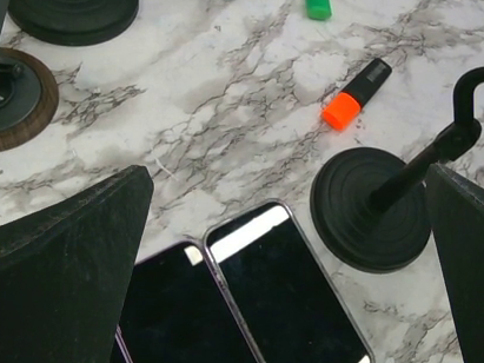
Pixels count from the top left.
**Question:** Say someone nudges the black round-based stand seen at (377,238) straight away from the middle of the picture. Would it slide left or right?
**Answer:** Right

**Question:** If this photo were placed immediately to the left of another photo, would the black round-based stand seen at (377,238) be closer to the join than to this photo's outer edge?
**Answer:** Yes

